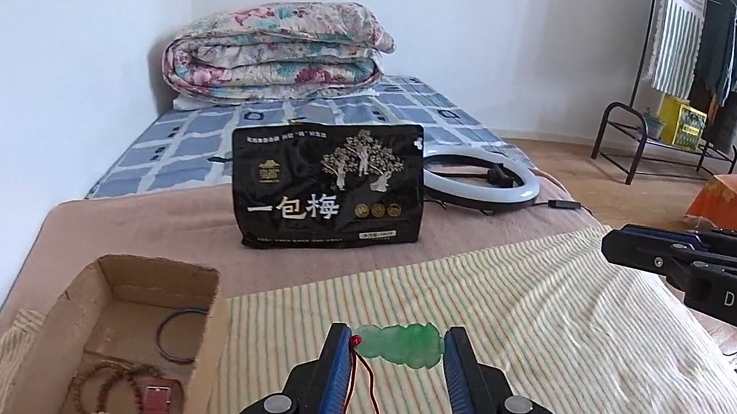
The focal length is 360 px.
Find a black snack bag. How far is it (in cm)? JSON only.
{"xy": [306, 184], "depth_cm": 42.8}
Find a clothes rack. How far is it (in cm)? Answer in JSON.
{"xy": [630, 132], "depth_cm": 161.4}
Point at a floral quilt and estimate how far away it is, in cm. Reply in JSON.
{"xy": [274, 49], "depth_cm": 96.9}
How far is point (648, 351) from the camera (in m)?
0.347
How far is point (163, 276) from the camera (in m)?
0.315
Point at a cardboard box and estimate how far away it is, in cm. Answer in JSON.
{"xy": [110, 312], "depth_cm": 30.5}
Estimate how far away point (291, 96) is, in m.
1.070
